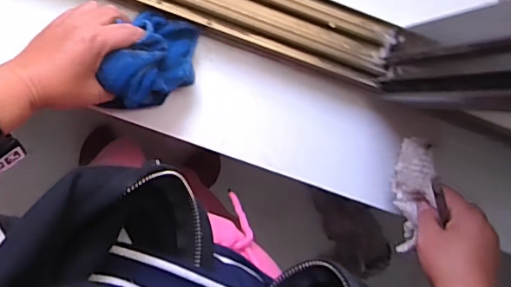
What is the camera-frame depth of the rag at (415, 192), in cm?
55.0
